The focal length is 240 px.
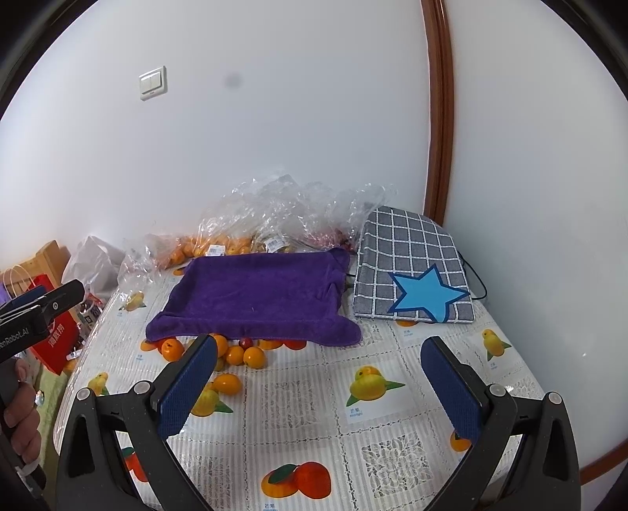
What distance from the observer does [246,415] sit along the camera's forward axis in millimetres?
277

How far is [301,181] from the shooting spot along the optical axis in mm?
642

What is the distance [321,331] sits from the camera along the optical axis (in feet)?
1.217

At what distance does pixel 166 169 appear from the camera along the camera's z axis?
0.551m

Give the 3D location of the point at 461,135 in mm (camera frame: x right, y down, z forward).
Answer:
(394, -364, 509)

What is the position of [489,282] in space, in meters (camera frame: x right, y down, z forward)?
(0.437, 0.039, 0.505)

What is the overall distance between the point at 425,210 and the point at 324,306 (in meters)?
0.513

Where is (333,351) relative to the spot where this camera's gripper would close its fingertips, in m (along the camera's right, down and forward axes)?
(0.022, 0.097, 0.240)

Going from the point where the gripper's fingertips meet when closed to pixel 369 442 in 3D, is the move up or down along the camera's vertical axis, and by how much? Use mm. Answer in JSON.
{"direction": "down", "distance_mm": 184}

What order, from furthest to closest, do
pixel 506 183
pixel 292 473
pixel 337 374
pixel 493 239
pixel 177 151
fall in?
pixel 177 151 > pixel 493 239 > pixel 506 183 > pixel 337 374 > pixel 292 473

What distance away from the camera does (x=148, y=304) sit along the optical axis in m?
0.459

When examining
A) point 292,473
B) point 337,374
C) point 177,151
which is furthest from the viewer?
point 177,151

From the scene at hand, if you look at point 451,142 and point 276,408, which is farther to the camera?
point 451,142

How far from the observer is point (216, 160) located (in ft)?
1.873

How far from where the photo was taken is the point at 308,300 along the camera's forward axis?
459 mm

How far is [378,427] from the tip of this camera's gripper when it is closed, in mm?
227

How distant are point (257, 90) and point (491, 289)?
78.5 centimetres

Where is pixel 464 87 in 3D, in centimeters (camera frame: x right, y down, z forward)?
(39.0, -48.0, 41.8)

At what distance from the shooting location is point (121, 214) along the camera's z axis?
1.925 ft

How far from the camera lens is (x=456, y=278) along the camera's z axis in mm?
449

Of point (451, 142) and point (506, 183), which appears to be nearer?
point (506, 183)

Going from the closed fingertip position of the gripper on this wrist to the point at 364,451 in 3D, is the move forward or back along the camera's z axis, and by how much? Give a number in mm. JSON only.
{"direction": "forward", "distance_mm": 102}

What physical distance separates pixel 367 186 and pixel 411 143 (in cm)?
22.9

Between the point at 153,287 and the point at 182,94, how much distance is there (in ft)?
1.698

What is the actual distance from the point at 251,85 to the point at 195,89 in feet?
0.513

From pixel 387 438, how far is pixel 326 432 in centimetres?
8.0
